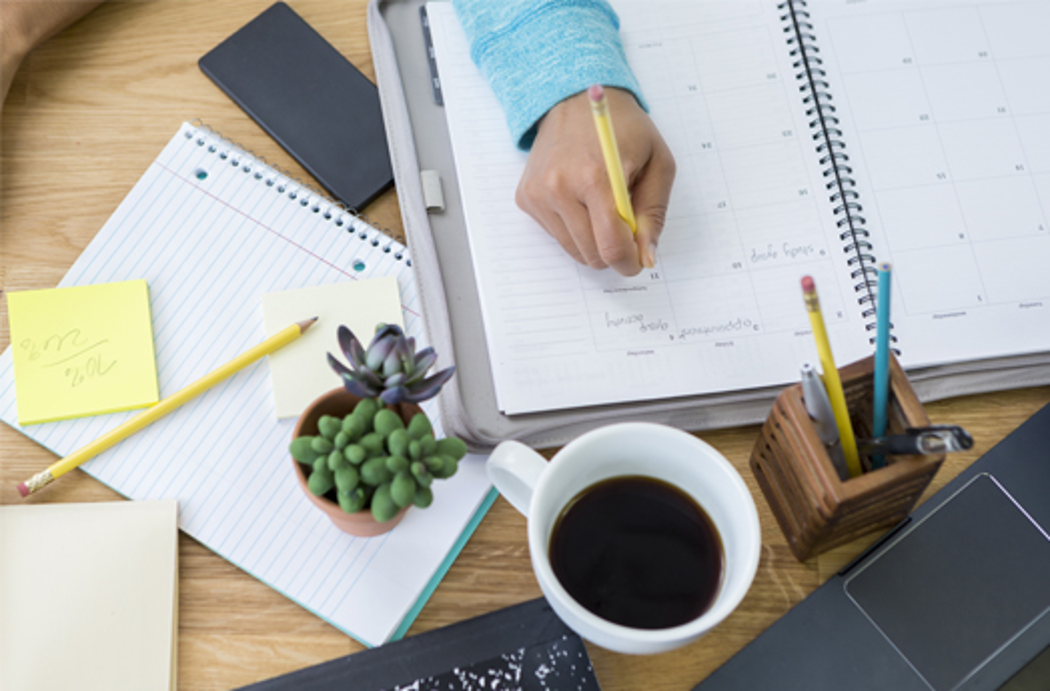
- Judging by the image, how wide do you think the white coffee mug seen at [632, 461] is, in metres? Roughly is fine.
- About 0.11 metres.
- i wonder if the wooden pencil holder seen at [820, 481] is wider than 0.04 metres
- yes
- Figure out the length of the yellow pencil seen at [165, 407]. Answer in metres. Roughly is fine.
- Maybe 0.18 metres.
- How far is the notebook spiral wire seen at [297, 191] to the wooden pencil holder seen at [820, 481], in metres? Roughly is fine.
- Roughly 0.33 metres in a straight line.
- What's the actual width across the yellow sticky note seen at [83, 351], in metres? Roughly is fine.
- Looks like 0.08 metres.
